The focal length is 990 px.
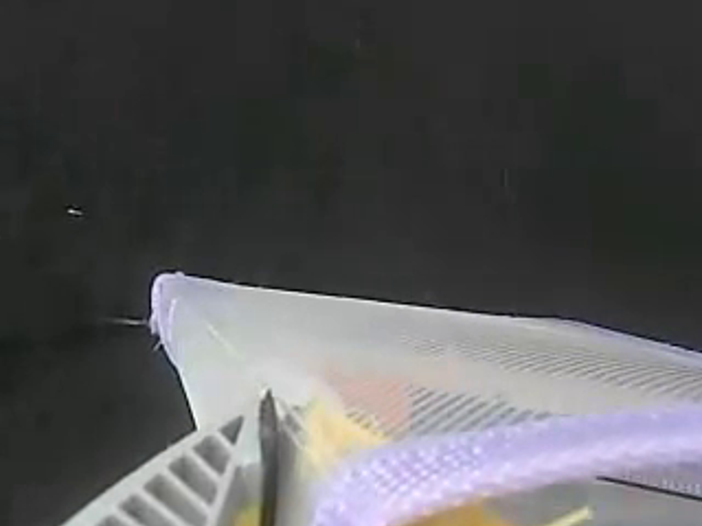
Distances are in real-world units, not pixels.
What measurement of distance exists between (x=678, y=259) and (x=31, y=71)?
227mm

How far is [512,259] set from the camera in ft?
1.09

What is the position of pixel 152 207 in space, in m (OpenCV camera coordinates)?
(-0.064, -0.018, 0.323)

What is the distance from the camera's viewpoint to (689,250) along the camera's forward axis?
1.122ft

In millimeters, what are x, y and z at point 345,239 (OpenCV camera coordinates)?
(-2, -8, 327)

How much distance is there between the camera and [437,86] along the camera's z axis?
13.84 inches

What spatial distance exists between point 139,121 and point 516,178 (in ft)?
0.42

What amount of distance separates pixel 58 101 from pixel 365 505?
0.26 metres

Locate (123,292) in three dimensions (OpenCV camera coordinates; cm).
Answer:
(-7.0, 0.9, 31.4)

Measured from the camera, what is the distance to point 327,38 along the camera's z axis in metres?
0.35

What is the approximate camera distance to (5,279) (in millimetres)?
310

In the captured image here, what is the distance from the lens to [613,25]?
1.215 ft

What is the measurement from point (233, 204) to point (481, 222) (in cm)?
8.3

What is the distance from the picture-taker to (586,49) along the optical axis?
365 millimetres

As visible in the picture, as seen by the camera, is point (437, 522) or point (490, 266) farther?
point (490, 266)

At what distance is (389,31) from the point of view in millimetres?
357

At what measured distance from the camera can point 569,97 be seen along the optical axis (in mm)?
357

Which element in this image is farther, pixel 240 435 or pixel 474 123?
pixel 474 123

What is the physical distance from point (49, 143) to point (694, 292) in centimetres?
22.1

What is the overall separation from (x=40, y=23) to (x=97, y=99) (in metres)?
0.03

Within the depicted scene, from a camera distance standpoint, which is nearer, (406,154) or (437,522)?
(437,522)
